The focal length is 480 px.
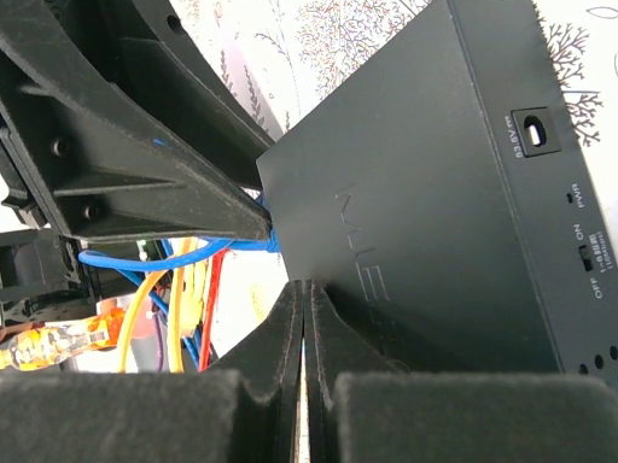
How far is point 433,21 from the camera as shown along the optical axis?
8.8cm

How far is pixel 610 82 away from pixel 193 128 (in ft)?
0.488

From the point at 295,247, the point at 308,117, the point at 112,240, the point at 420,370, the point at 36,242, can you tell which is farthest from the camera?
the point at 36,242

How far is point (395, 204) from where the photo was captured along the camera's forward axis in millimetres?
110

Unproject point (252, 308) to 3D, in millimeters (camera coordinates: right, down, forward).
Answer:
(-33, 45, 280)

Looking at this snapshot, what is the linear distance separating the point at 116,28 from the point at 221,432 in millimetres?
185

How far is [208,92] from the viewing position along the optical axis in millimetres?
183

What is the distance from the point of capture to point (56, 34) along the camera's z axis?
0.473ft

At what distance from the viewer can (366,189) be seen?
11.9 centimetres

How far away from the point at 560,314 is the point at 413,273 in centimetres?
3.4

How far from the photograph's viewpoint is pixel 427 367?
0.111 metres

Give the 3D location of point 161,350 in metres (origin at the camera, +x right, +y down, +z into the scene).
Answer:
(-0.175, 0.141, 0.561)

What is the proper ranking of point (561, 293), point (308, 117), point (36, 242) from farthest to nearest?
point (36, 242), point (308, 117), point (561, 293)

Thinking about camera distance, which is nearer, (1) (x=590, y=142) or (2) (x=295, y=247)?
(1) (x=590, y=142)

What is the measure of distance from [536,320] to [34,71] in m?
0.148

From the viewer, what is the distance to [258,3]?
0.197 metres

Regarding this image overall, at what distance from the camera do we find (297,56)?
0.180m

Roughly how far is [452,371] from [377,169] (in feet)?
0.161

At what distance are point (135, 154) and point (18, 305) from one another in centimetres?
30.8

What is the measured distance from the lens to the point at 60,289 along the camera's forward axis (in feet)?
1.348

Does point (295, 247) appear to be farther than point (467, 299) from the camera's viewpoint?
Yes

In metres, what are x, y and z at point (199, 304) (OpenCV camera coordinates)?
(-0.085, 0.057, 0.370)
